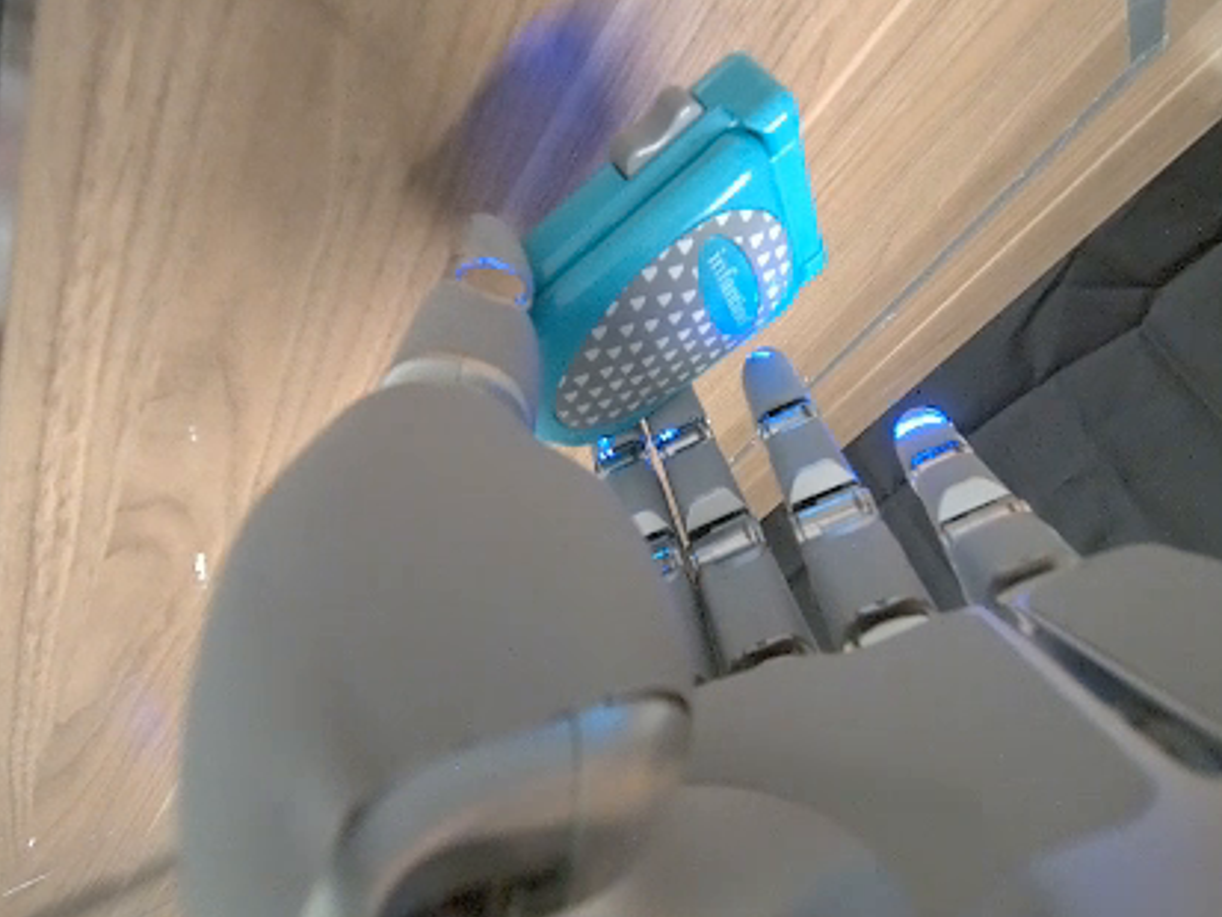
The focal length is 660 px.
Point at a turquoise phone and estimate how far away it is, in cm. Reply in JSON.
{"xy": [670, 235], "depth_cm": 11.9}
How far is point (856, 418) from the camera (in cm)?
67.7
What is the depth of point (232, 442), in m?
0.213
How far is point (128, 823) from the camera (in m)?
0.445
